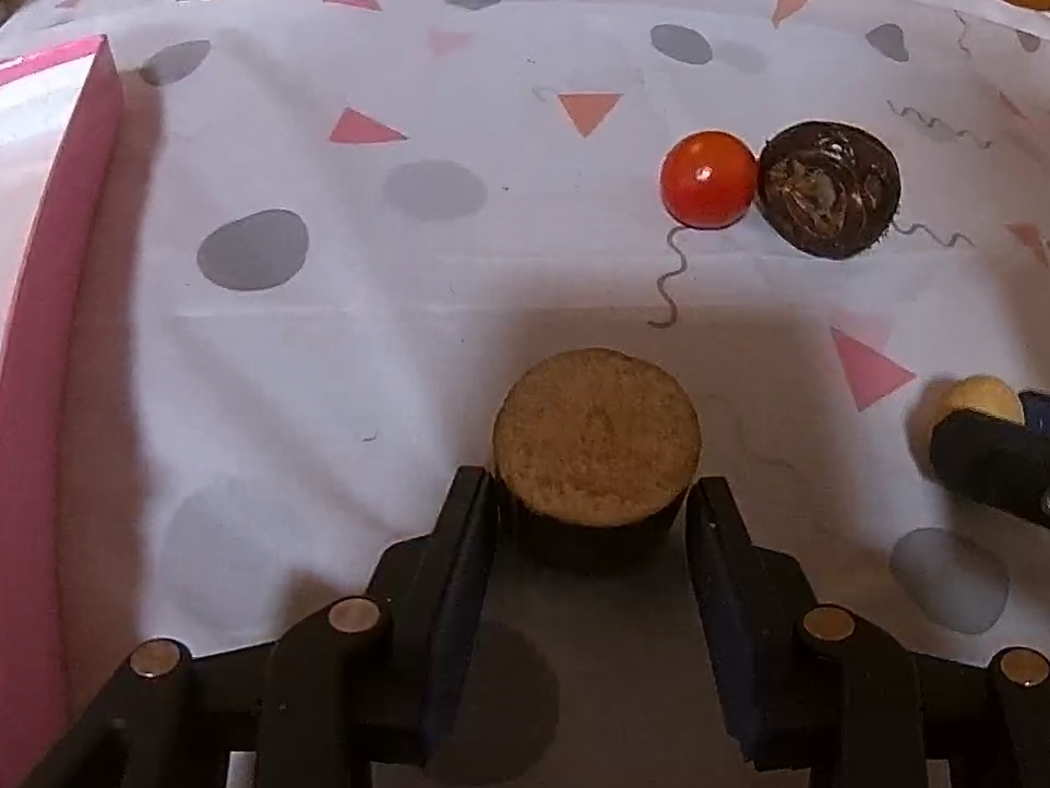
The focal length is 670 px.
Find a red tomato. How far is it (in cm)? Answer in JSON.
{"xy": [710, 179], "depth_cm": 18.7}
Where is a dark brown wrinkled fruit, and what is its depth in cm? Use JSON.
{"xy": [830, 190], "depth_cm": 18.5}
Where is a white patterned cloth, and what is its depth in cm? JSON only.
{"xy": [398, 319], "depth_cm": 15.2}
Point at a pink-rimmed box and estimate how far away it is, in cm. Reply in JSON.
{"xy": [49, 319], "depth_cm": 11.3}
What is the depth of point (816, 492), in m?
0.139
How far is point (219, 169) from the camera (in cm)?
17.6
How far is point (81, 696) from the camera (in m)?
0.077
